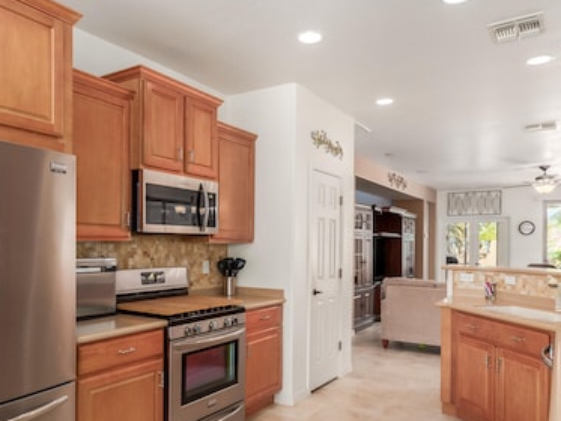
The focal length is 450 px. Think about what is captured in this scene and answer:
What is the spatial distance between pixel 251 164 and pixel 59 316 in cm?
235

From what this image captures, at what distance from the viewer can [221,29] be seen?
3.00 metres

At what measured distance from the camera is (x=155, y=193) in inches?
119

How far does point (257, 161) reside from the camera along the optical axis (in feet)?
13.4

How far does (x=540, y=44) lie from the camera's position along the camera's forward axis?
3191 millimetres

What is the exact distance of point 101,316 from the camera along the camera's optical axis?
2780 mm

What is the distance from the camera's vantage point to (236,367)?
3.14m

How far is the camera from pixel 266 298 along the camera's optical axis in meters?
3.81

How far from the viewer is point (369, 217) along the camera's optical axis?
7.89 metres

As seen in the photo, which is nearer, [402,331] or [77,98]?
[77,98]

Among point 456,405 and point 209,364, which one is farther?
point 456,405

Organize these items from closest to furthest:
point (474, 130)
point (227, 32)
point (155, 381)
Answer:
1. point (155, 381)
2. point (227, 32)
3. point (474, 130)

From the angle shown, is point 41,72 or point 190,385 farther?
point 190,385

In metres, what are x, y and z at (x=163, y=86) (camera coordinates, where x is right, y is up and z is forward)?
(-0.80, 0.83, 3.11)

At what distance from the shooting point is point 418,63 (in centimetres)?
354

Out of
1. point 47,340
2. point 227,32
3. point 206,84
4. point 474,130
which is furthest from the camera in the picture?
point 474,130

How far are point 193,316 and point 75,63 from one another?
1821 millimetres

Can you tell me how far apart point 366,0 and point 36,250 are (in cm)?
217

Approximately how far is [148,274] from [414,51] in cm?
251

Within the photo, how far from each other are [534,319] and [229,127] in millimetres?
2630

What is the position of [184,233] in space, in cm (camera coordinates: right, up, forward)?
(-70, -18, 323)

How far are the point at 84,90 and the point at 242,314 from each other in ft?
5.87

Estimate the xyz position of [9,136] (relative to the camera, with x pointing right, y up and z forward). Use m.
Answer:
(-1.21, 0.33, 2.01)
